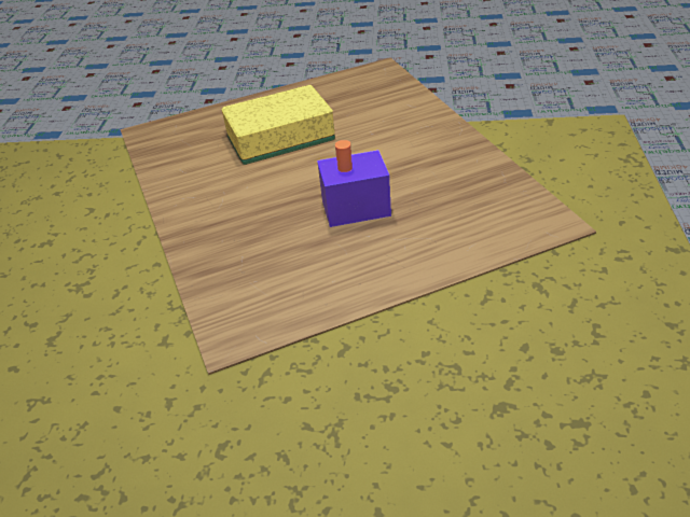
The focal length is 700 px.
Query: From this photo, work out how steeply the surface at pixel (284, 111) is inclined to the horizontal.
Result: 0°.
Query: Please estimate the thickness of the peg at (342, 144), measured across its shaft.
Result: 14 millimetres.
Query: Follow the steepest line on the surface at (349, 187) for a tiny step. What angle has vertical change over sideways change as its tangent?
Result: 89°.
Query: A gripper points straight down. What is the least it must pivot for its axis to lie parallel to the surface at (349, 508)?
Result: 90°.
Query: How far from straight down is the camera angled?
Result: 49°.
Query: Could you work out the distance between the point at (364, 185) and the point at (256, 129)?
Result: 167 millimetres.
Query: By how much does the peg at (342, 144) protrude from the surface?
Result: 26 millimetres.
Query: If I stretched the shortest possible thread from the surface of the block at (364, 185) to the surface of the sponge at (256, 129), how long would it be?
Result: 103 millimetres.
